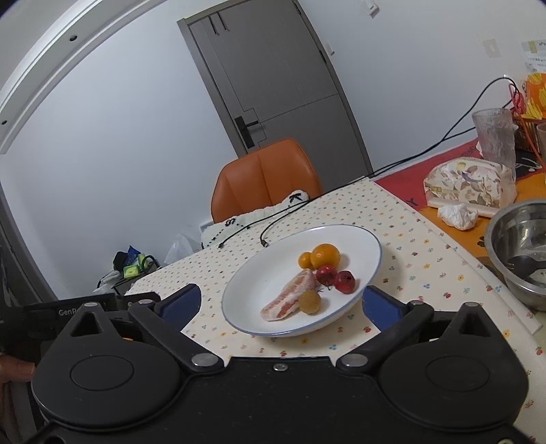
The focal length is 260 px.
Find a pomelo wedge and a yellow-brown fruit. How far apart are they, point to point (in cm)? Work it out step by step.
Pomelo wedge: at (290, 300), depth ≈ 28.2 cm
Yellow-brown fruit: at (309, 302), depth ≈ 26.4 cm
Offset in the image plane ≈ 2.0 cm
Depth offset = 28.2 - 26.4 = 1.8 cm
Total distance = √(offset in the image plane² + depth offset²) = √(2.0² + 1.8²) = 2.7 cm
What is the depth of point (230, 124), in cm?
166.2
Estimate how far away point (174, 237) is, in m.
1.907
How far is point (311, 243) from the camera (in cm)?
38.0
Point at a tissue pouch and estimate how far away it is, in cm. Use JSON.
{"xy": [468, 185], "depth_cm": 27.9}
